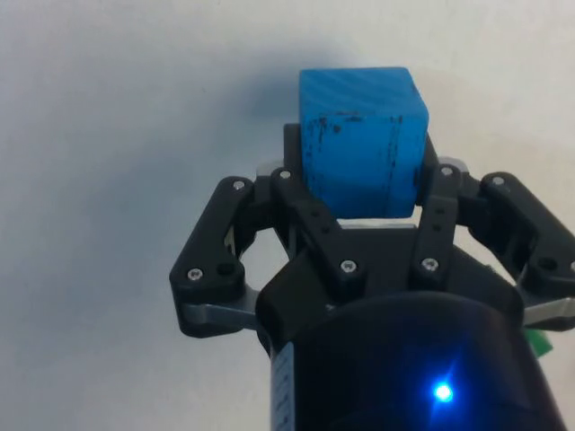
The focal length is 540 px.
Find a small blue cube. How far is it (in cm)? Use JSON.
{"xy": [364, 117], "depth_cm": 17.7}
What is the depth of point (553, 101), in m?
0.32
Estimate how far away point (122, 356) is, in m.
0.42
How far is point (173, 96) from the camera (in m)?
0.30
